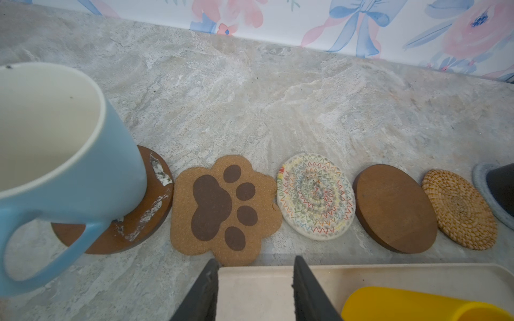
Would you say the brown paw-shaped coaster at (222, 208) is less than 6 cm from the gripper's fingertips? No.
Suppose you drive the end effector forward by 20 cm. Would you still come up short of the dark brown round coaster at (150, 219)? No.
